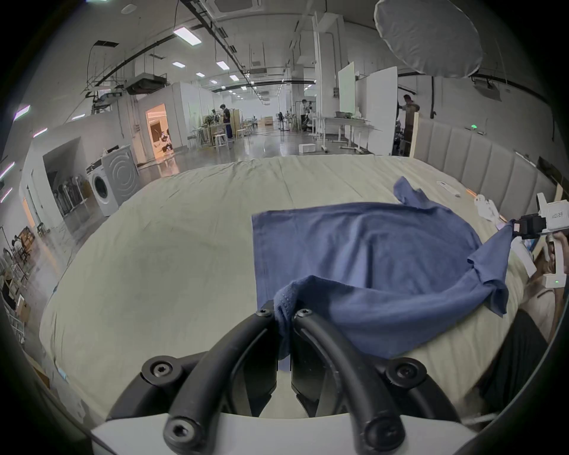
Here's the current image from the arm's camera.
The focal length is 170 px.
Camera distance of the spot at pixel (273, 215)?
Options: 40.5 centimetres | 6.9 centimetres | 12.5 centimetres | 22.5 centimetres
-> 40.5 centimetres
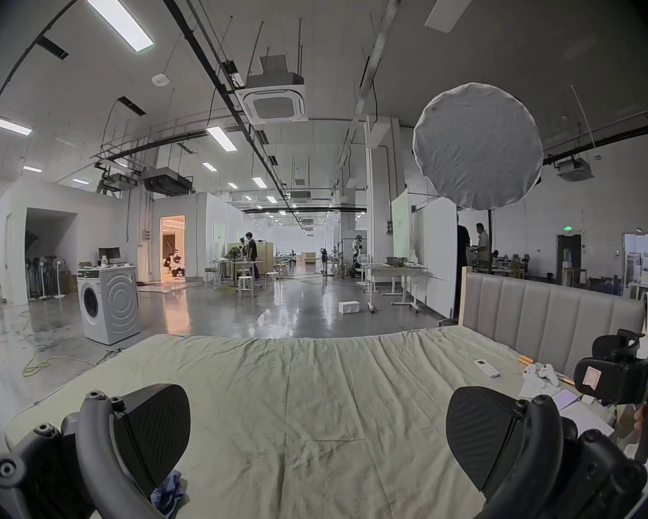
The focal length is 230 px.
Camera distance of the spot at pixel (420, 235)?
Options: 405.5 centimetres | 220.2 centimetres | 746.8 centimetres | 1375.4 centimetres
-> 405.5 centimetres
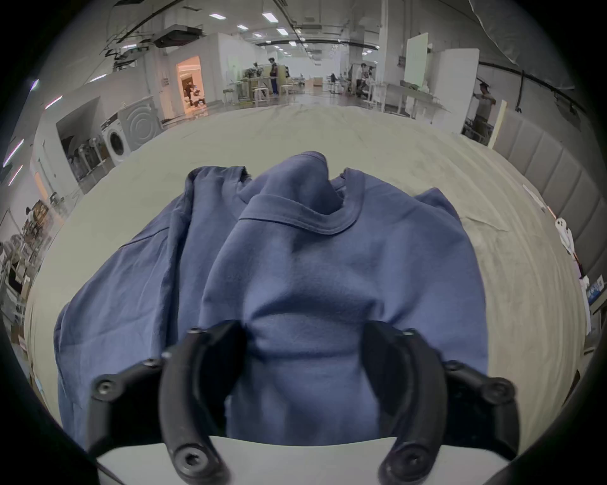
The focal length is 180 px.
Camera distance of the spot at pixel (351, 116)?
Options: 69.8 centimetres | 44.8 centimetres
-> 44.8 centimetres
